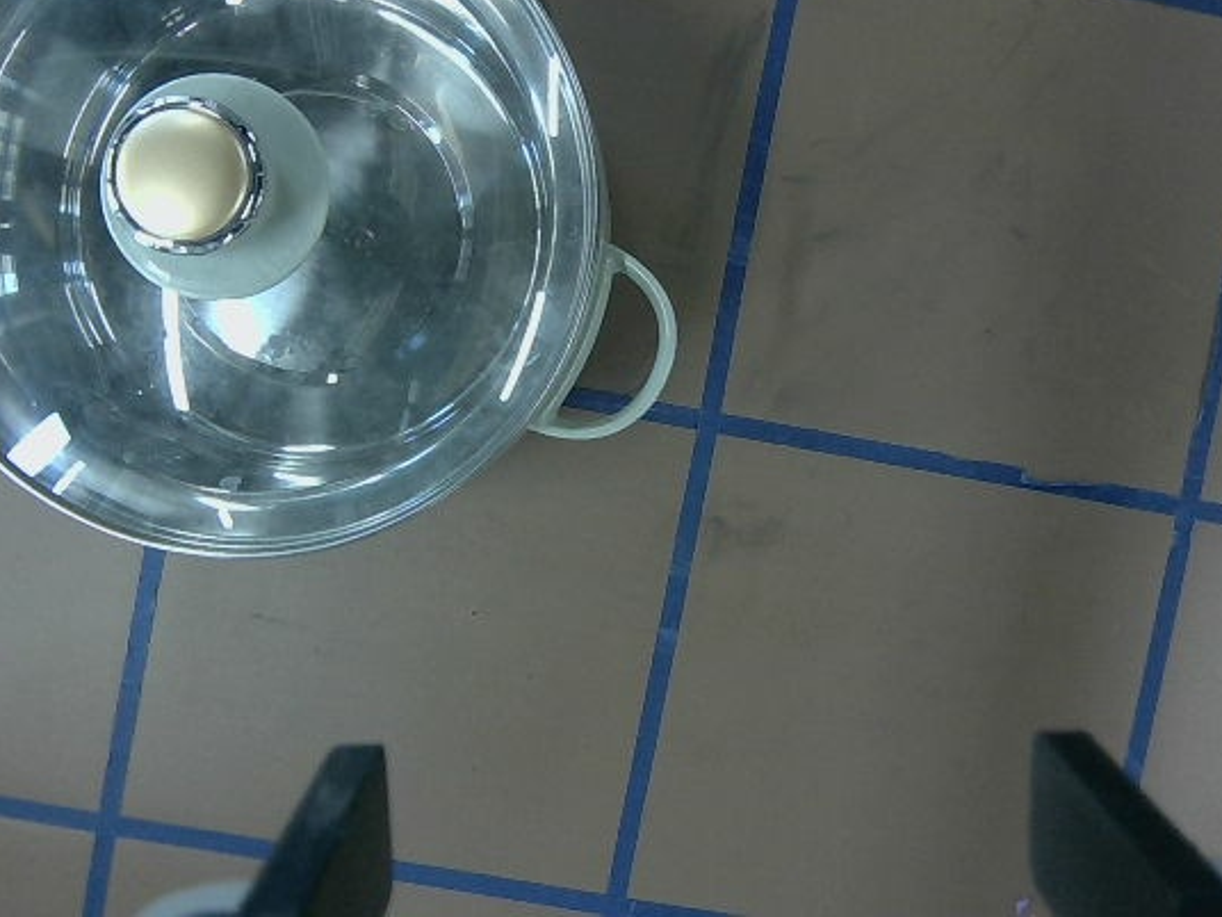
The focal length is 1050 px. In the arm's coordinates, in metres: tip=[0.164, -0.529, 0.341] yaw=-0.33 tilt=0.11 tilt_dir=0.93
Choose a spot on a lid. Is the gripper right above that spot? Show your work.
Lid: at (347, 327)
Going straight down, the gripper lands at: (628, 500)
Gap right in the image ≈ -0.118 m
Gap up in the image ≈ 0.081 m
Image right, in the arm's axes = (cos(yaw), sin(yaw)) = (cos(-0.33), sin(-0.33)) = (0.946, -0.324)
Image up, in the arm's axes = (-sin(yaw), cos(yaw)) = (0.324, 0.946)
Move = gap right × image right + gap up × image up = -0.118 × (0.946, -0.324) + 0.081 × (0.324, 0.946) = (-0.085, 0.115) m
Goal = tip + move = (0.164, -0.529) + (-0.085, 0.115) = (0.079, -0.414) m
Length of the move = √((-0.085)² + 0.115²) = 0.143 m
Lined up (within 0.02 m)? 0.143 ≥ 0.02, so no
